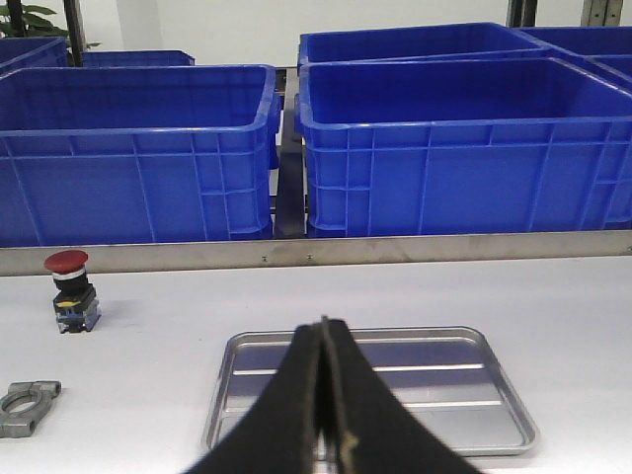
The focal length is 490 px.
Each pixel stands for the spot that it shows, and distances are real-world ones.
**Question:** Could you work out the distance between pixel column 269, row 83 and pixel column 483, row 57?
**Answer:** 0.378 m

**Question:** What's nearer the camera in this picture, pixel column 592, row 294 or pixel column 600, row 380?
**Answer:** pixel column 600, row 380

**Question:** what is distance of pixel column 483, row 57 to the camera
**Answer:** 0.823 m

**Question:** From the camera, how far is pixel column 269, row 83?
**Answer:** 0.703 m

**Question:** How far into the scene is pixel column 513, row 110, counting from the camera?
**Answer:** 0.854 m

